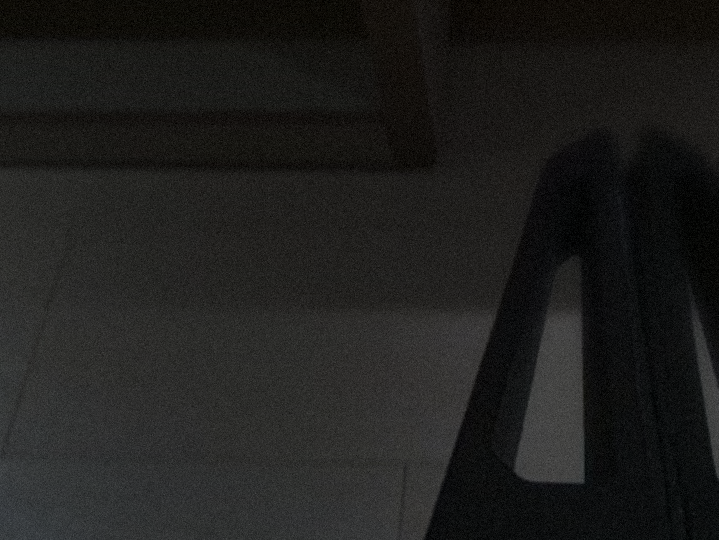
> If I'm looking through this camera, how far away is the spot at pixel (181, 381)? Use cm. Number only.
82.5
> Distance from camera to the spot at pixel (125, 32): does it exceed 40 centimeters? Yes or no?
Yes.
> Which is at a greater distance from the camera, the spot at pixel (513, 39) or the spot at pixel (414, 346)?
spot at pixel (513, 39)
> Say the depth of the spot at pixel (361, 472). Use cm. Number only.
76.7
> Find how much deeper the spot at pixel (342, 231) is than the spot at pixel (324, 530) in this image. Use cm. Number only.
11.6
